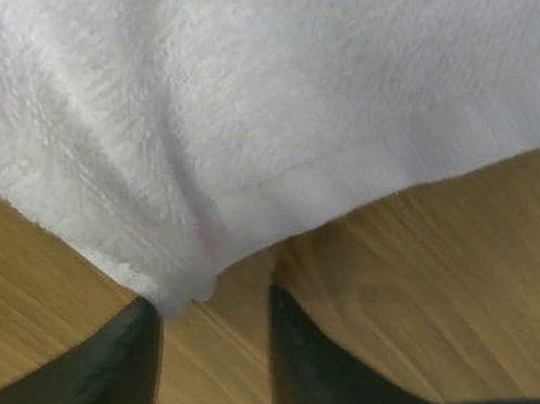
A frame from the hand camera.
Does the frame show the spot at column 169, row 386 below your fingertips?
yes

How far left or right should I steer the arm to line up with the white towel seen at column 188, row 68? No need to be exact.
left 3 mm

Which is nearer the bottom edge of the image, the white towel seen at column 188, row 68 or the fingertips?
the fingertips

